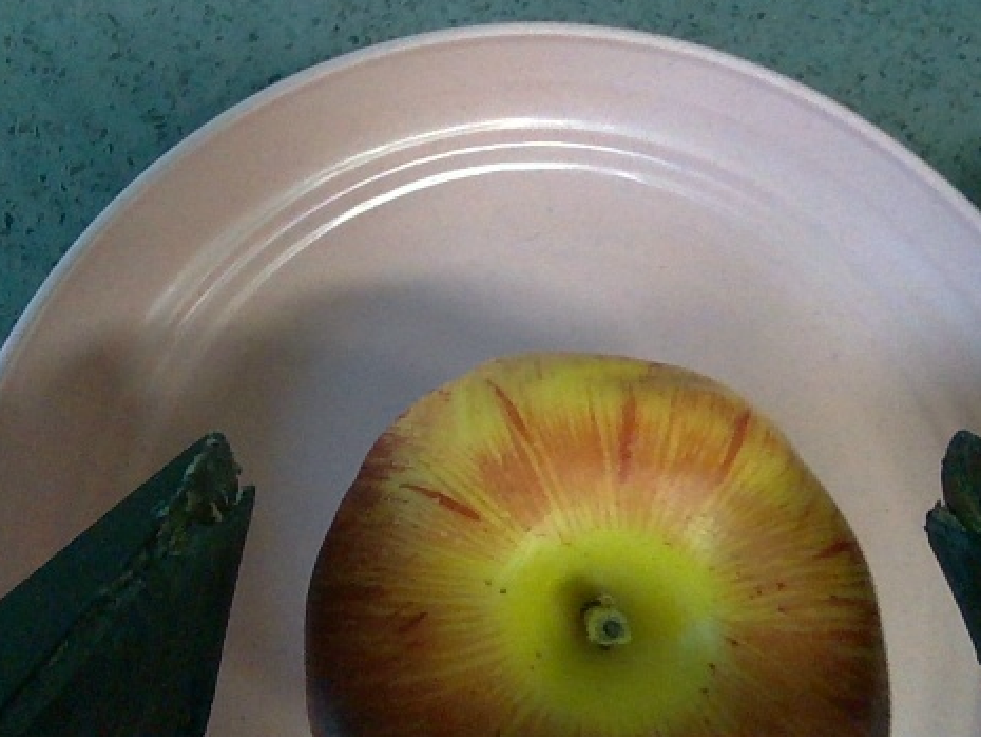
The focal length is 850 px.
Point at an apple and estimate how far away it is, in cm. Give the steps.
Pixel: (581, 560)
Endpoints: (319, 557), (861, 557)
Size in pixels = 861 − 319 = 542 px
Physical size ≈ 6.3 cm
Depth = focal length × physical size ÷ size in pixels = 850 × 6.3 ÷ 542 = 9.9 cm
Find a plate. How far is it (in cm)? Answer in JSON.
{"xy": [431, 203], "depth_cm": 17.5}
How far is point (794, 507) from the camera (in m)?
0.096
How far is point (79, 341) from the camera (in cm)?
14.1
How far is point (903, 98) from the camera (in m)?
0.214
